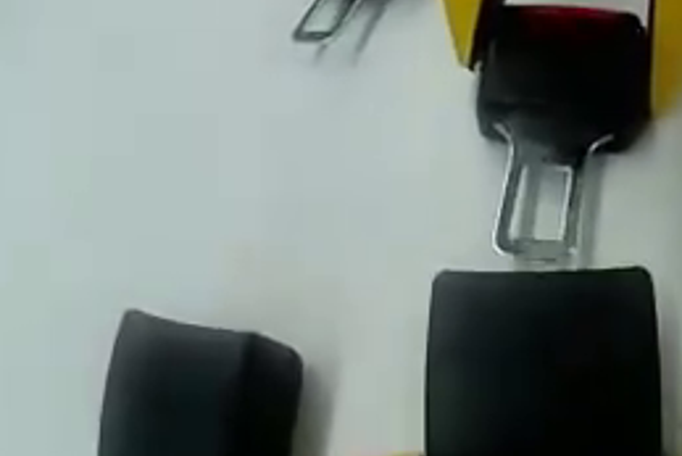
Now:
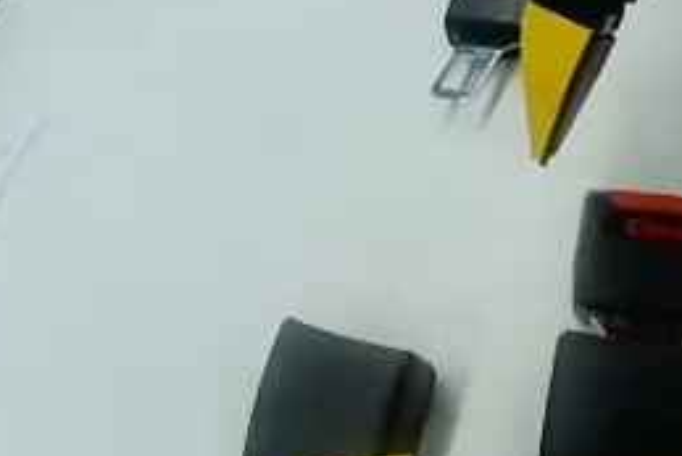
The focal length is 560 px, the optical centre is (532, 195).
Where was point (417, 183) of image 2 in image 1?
[282, 133]
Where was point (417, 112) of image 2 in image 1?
[286, 62]
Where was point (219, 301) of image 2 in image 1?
[92, 294]
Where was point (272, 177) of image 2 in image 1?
[140, 153]
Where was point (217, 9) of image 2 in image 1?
out of view
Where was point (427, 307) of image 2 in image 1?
[296, 267]
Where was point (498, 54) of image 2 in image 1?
out of view
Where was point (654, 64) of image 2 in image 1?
out of view
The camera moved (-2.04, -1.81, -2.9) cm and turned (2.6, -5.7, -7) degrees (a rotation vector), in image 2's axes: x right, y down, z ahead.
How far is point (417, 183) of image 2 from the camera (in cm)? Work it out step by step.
In image 1: (282, 133)
Lens distortion: too large to triangulate
Depth: about 22.0 cm
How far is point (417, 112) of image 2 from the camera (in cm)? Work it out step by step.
In image 1: (286, 62)
Lens distortion: too large to triangulate
Depth: about 24.2 cm
